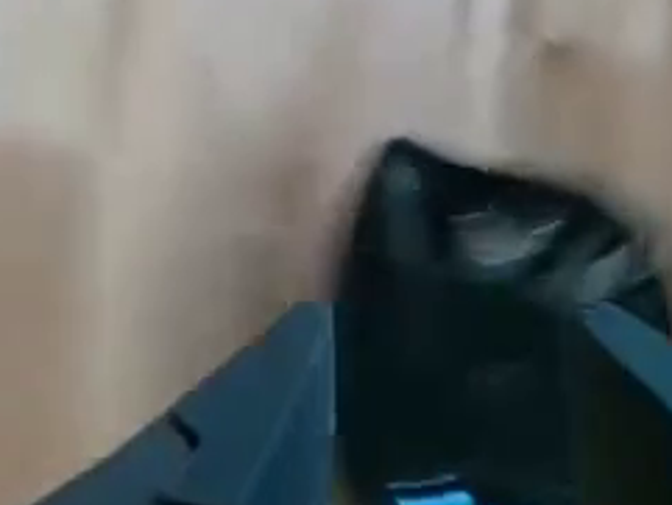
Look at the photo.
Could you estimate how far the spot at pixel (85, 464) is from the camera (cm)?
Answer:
The depth is 19.5 cm.
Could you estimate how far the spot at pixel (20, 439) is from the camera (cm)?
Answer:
19.3 cm from the camera.
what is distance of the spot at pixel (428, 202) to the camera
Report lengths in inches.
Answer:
Roughly 7.4 in.
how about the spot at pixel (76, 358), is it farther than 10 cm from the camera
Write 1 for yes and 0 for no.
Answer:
1
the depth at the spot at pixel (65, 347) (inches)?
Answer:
Roughly 7.7 in from the viewpoint.
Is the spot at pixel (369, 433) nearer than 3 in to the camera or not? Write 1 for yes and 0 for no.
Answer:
0
